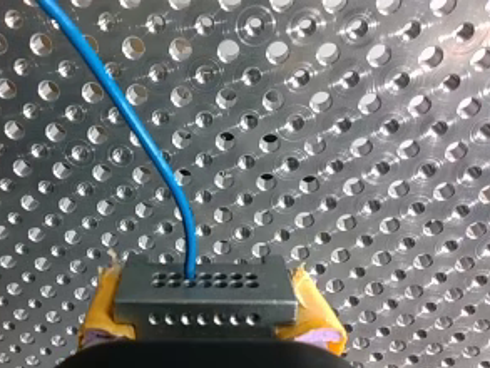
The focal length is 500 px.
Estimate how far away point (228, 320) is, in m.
0.11
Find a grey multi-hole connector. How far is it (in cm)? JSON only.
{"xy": [236, 301], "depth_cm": 11.2}
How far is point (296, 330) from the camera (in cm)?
11.4
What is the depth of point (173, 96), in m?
0.22
